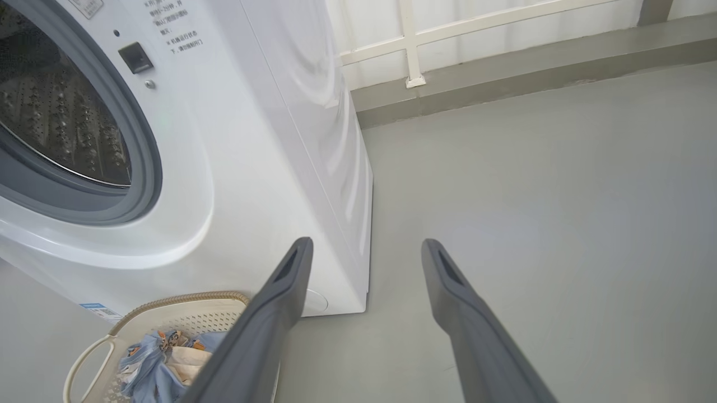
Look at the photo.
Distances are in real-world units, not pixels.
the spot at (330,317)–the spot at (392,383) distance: 14.8 cm
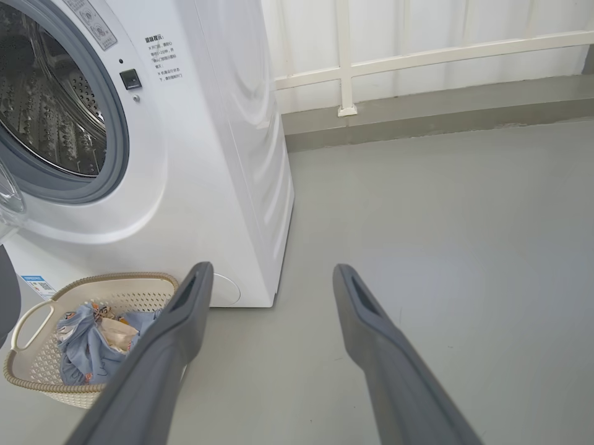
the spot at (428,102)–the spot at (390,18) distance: 29.8 cm
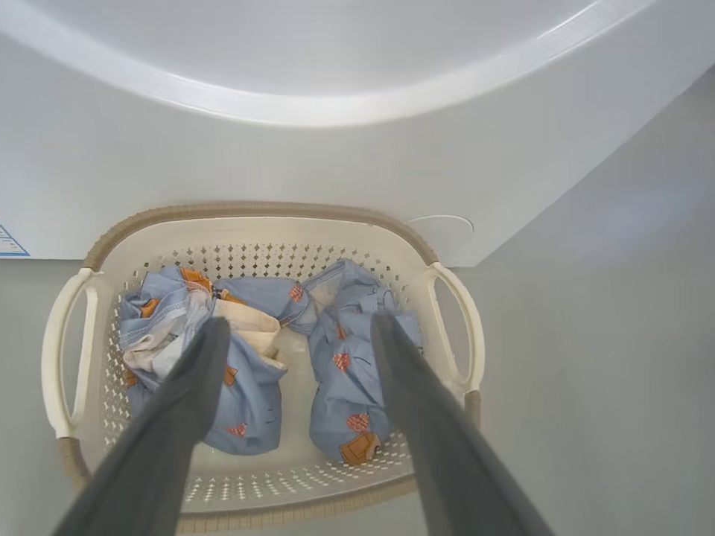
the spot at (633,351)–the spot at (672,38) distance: 43.5 cm
